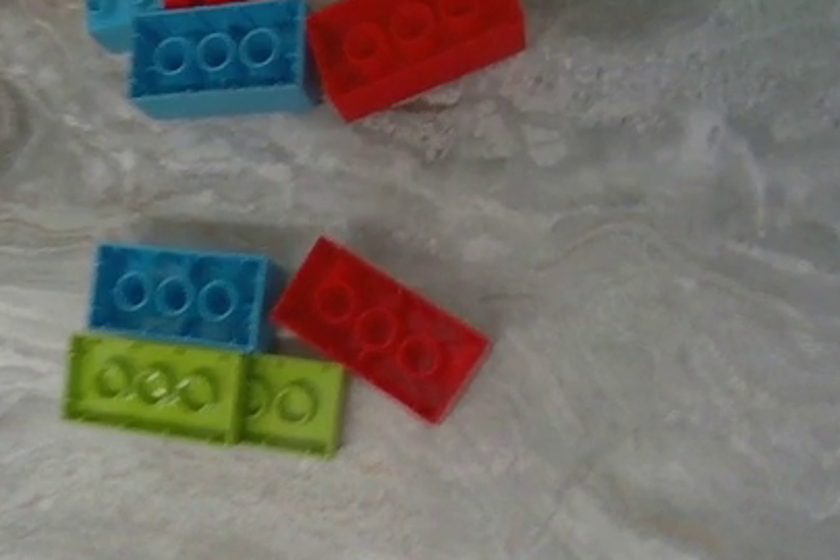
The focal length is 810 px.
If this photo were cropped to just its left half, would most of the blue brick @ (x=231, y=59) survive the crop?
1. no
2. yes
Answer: 2
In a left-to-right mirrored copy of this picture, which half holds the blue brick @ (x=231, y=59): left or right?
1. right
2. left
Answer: 1
